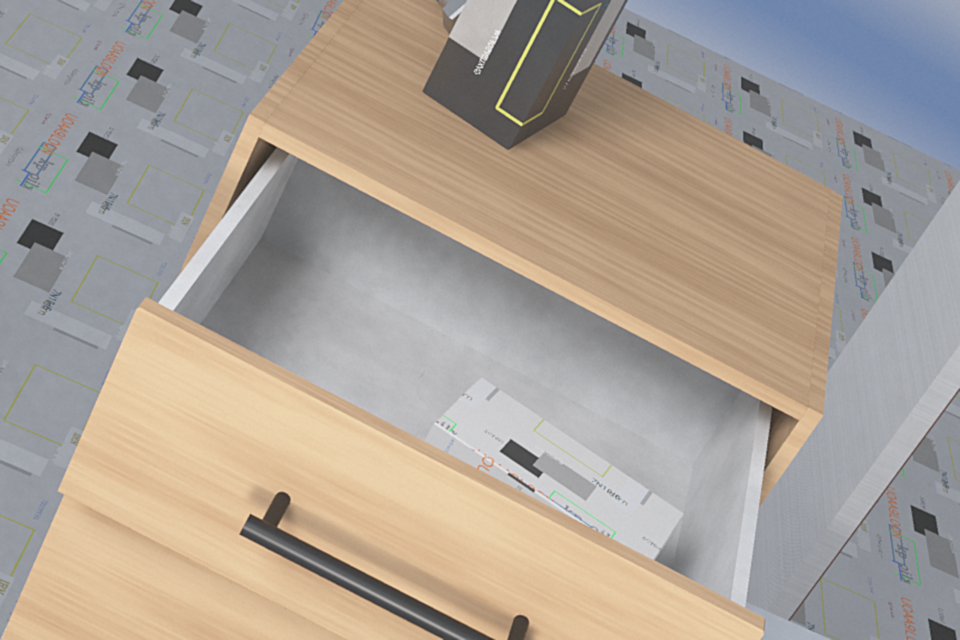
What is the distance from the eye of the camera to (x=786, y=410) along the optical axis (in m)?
1.048

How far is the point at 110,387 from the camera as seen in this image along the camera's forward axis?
2.924 ft

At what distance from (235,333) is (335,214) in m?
0.115

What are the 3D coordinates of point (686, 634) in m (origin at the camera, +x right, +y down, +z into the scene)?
(0.096, 0.147, 0.890)

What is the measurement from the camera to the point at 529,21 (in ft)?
3.604

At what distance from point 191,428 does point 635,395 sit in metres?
0.371

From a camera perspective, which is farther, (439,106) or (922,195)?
(922,195)

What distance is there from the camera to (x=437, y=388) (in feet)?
3.735

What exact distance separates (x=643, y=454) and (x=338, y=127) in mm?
287

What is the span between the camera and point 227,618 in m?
0.975

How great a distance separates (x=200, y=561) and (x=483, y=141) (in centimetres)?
33.0

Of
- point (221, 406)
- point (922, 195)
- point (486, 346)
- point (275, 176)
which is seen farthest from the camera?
point (922, 195)

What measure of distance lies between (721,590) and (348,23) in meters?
0.436

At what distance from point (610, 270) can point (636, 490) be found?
0.131 metres

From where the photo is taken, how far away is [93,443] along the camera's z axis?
90.8 centimetres

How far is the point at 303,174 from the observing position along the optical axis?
3.799ft

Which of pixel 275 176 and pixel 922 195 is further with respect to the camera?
pixel 922 195

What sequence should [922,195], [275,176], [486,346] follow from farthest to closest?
[922,195], [486,346], [275,176]

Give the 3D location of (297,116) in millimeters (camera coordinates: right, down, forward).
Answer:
(-101, -112, 1052)

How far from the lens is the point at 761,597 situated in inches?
111.36

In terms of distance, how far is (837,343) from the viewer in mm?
4569

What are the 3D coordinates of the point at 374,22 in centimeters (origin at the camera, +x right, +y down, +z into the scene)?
(-6.6, -18.6, 119.3)
